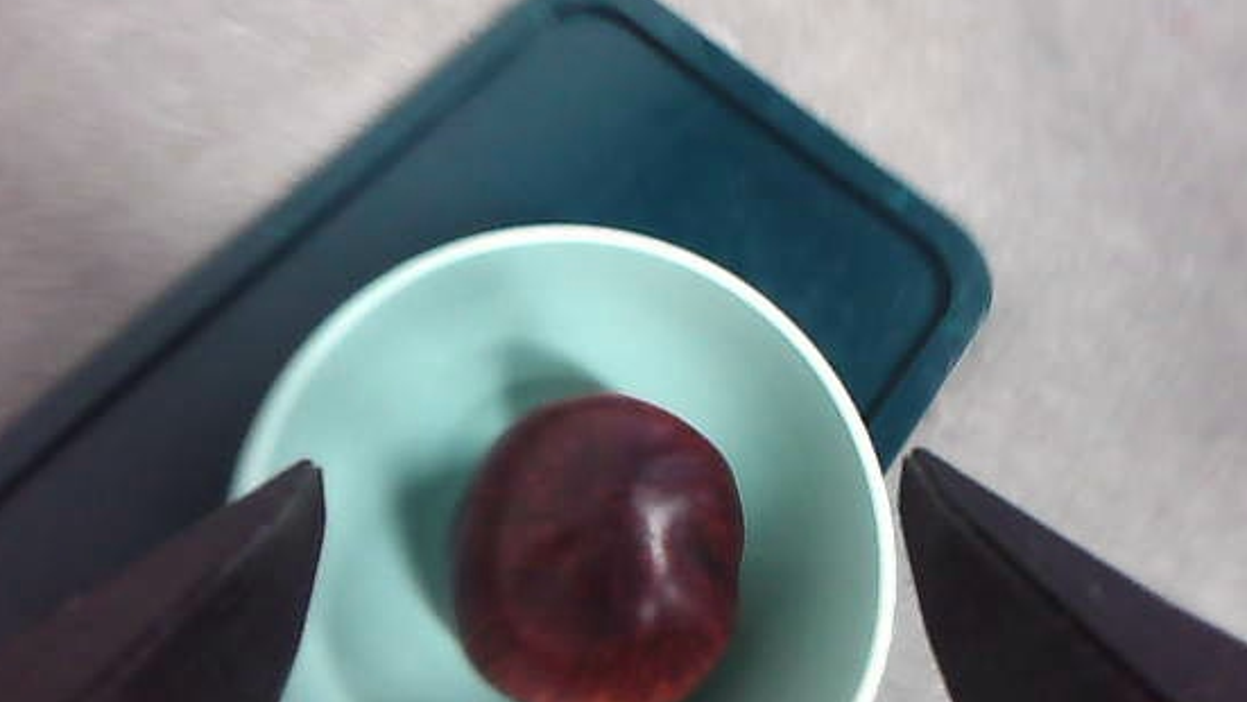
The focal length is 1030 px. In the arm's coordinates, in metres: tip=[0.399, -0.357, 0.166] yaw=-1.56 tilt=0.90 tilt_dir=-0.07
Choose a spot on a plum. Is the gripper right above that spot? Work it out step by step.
Plum: at (600, 587)
Going straight down, the gripper lands at: (582, 611)
Offset right in the image: about 0.004 m
Offset up in the image: about 0.004 m
Image right, in the arm's axes = (cos(yaw), sin(yaw)) = (cos(-1.56), sin(-1.56)) = (0.011, -1.000)
Image up, in the arm's axes = (-sin(yaw), cos(yaw)) = (1.000, 0.011)
Move = offset right * image right + offset up * image up = 0.004 * (0.011, -1.000) + 0.004 * (1.000, 0.011) = (0.004, -0.004) m
Goal = tip + move = (0.399, -0.357) + (0.004, -0.004) = (0.403, -0.361) m
Length of the move = sqrt(0.004^2 + (-0.004)^2) = 0.006 m
Lined up (within 0.02 m)? 0.006 < 0.02, so yes
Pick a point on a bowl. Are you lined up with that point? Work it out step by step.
Bowl: at (784, 440)
Going straight down, the gripper lands at: (582, 611)
Offset right in the image: about 0.044 m
Offset up in the image: about 0.039 m
Image right, in the arm's axes = (cos(yaw), sin(yaw)) = (cos(-1.56), sin(-1.56)) = (0.011, -1.000)
Image up, in the arm's axes = (-sin(yaw), cos(yaw)) = (1.000, 0.011)
Move = offset right * image right + offset up * image up = 0.044 * (0.011, -1.000) + 0.039 * (1.000, 0.011) = (0.039, -0.044) m
Goal = tip + move = (0.399, -0.357) + (0.039, -0.044) = (0.438, -0.401) m
Length of the move = sqrt(0.039^2 + (-0.044)^2) = 0.059 m
Lined up (within 0.02 m)? 0.059 >= 0.02, so no
